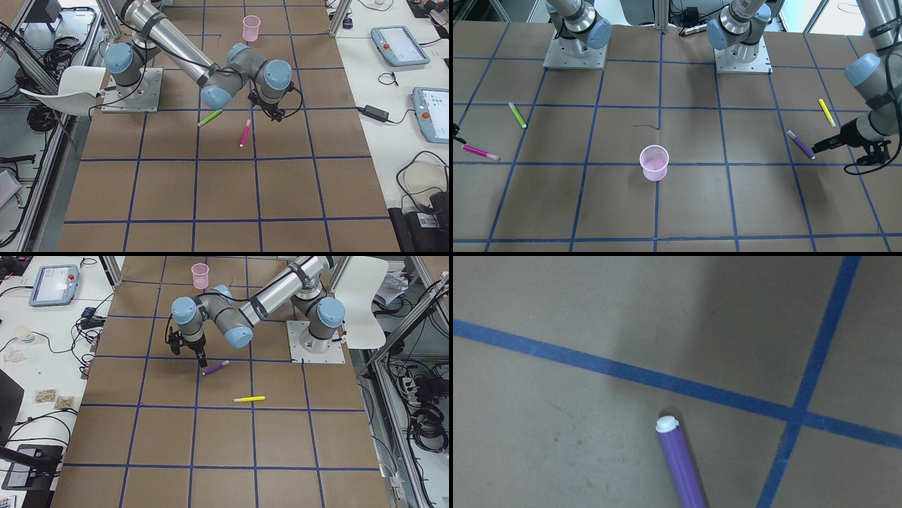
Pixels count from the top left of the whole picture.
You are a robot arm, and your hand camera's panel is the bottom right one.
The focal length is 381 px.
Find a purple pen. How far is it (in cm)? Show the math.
Pixel: (689, 501)
Edge pixels: (680, 504), (704, 496)
Size in pixels = sqrt((704 - 680)^2 + (504 - 496)^2) = 25 px
Real size ≈ 1.7 cm
Depth = focal length * real size / size in pixels = 381 * 1.7 / 25 = 25.9 cm
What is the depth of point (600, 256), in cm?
21.8
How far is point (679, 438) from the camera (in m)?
0.240
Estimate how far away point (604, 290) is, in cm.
22.3
